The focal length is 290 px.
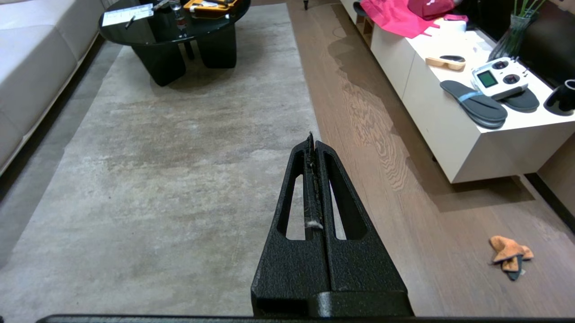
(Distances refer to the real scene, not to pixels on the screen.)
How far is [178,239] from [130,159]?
0.594m

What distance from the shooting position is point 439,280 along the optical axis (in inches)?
41.59

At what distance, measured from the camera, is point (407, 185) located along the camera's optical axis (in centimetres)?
133.9

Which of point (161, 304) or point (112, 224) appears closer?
point (161, 304)

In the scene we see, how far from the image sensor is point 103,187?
4.661ft

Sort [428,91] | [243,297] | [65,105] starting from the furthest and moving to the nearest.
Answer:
1. [65,105]
2. [428,91]
3. [243,297]

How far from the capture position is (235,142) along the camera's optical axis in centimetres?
157.2

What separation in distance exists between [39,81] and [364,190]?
6.196 ft

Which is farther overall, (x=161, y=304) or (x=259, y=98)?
(x=259, y=98)

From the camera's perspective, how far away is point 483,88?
1.075 meters

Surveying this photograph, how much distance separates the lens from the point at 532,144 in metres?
1.072

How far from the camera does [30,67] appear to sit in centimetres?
159.6

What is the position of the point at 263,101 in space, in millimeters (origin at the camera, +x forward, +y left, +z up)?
(1793, 155, 398)

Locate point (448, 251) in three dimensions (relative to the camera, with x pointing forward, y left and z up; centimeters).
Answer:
(112.4, -62.0, -33.2)

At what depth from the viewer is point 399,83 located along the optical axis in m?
1.569

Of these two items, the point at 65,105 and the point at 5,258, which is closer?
the point at 5,258

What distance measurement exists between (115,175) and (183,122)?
1.521ft

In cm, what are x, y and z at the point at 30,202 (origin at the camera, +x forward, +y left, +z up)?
(138.4, 123.7, -17.8)

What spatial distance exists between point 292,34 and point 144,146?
1461mm

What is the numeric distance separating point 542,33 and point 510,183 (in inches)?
24.85

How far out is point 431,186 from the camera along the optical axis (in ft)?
4.357

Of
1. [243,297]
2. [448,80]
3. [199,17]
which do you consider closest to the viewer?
[243,297]

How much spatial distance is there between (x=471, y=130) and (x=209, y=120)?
4.272ft
